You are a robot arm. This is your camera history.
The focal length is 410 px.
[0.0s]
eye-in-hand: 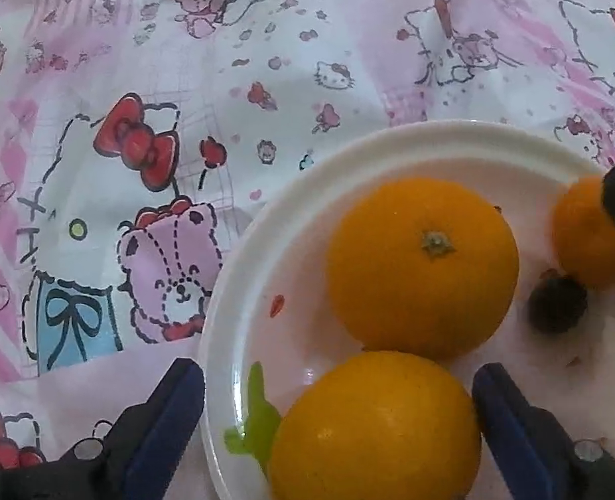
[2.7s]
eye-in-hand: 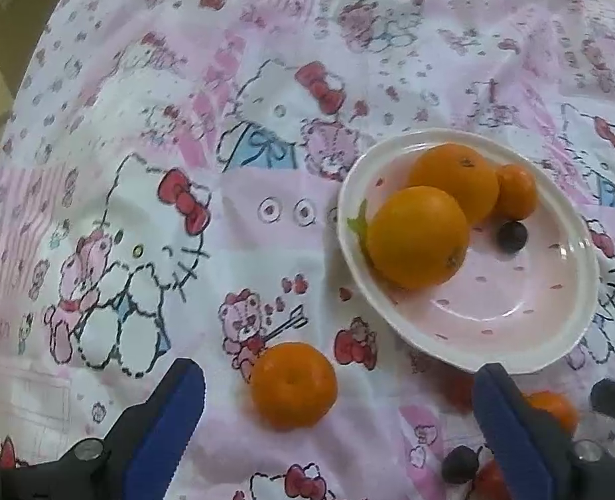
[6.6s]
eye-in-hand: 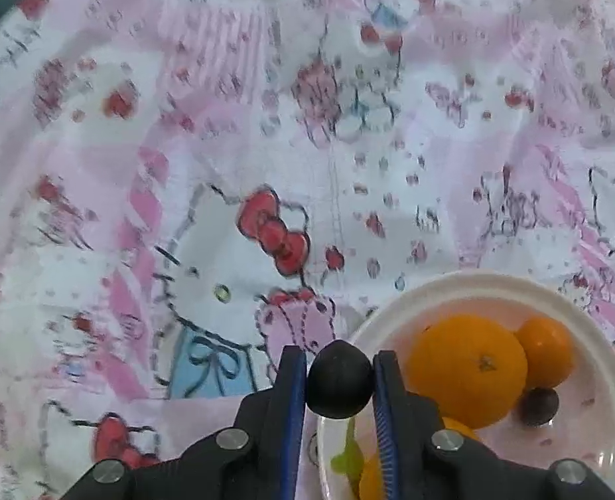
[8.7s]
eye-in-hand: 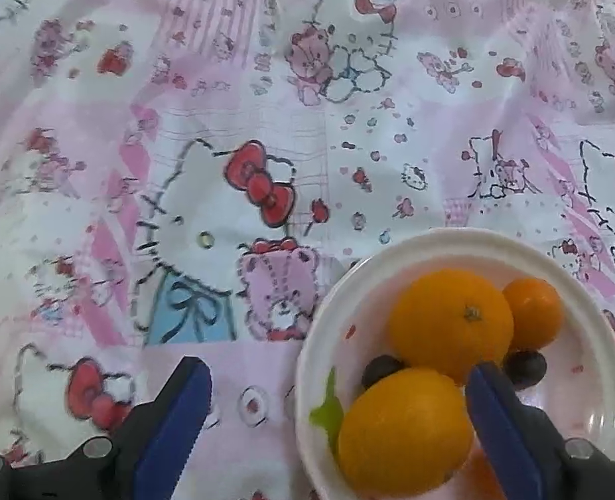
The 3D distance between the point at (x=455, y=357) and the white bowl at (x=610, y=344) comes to five inches.
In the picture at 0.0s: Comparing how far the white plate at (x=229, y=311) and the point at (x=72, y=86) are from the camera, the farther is the point at (x=72, y=86).
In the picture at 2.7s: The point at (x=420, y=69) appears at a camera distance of thirteen inches.
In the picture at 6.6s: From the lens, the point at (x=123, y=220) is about nine inches away.
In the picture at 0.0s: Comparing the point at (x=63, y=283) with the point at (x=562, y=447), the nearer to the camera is the point at (x=562, y=447).
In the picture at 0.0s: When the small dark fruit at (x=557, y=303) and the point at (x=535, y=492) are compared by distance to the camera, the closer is the point at (x=535, y=492).
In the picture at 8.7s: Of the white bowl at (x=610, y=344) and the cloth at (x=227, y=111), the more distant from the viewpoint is the cloth.
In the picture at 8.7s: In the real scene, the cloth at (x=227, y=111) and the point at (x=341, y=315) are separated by six inches, point to point.
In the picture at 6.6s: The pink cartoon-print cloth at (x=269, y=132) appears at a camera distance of twelve inches.
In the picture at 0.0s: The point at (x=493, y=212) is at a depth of five inches.
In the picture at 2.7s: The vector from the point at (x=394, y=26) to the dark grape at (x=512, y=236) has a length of ten inches.
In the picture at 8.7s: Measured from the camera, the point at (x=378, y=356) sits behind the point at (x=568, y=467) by six inches.
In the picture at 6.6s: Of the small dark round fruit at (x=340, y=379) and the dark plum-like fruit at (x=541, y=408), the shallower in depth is the small dark round fruit.
